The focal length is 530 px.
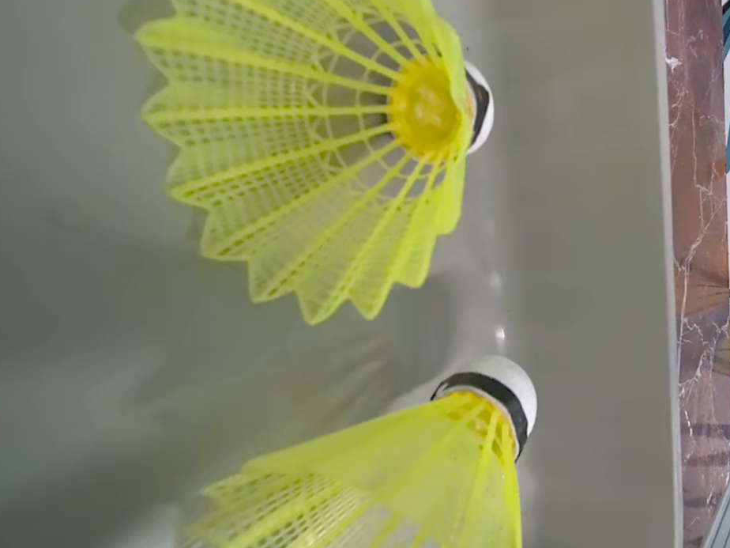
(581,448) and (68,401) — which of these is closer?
(68,401)

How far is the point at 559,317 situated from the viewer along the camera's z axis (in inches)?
6.69

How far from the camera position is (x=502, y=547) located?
0.309ft

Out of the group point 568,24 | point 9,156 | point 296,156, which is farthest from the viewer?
point 568,24

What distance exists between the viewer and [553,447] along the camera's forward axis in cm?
18.0

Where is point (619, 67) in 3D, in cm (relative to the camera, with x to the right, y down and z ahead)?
(7.3, -5.6, 14.1)

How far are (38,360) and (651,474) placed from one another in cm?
15.9

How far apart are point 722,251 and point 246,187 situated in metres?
0.440

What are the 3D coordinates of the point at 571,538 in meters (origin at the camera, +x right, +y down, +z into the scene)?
(0.073, 0.090, 0.177)

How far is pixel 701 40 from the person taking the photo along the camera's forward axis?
1.133ft

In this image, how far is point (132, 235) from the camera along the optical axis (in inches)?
4.40

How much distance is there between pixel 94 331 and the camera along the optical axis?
0.358ft

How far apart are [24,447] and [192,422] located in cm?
2.5

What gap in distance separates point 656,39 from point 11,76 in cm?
14.0

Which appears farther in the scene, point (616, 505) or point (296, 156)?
point (616, 505)

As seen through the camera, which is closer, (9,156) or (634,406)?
(9,156)

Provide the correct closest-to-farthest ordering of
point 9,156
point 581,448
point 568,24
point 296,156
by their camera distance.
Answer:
point 9,156, point 296,156, point 568,24, point 581,448

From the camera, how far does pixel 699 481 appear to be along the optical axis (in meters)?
0.371

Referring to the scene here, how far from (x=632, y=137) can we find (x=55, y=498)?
0.494ft

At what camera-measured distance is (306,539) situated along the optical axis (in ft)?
0.398

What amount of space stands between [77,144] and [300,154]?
0.127 feet

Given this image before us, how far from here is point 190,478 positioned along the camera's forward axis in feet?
0.391

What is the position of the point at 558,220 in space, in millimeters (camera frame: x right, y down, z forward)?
(63, -17, 164)
